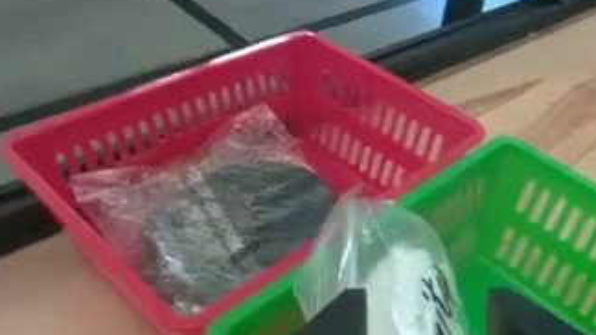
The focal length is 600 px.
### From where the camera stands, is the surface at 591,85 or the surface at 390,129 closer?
The surface at 390,129 is closer.

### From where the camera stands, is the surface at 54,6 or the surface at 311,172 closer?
The surface at 311,172 is closer.

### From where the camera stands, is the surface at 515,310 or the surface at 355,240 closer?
The surface at 515,310 is closer.

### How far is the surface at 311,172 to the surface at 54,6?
Approximately 2394 millimetres.

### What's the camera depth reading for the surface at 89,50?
Roughly 2162 millimetres.

